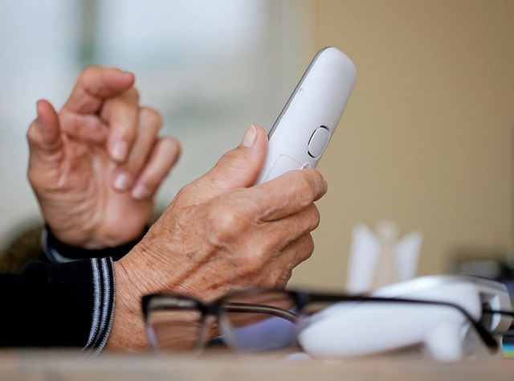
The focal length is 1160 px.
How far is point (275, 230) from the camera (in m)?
0.609
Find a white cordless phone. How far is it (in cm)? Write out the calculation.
Location: (310, 115)
Opposite edges: (260, 182), (344, 54)
Size in pixels = sqrt((344 - 260)^2 + (182 - 54)^2) = 153 px
Real size ≈ 8.3 cm
Distance = focal length * real size / size in pixels = 1160 * 8.3 / 153 = 62.9 cm
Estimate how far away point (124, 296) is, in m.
0.598
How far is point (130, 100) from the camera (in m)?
0.895
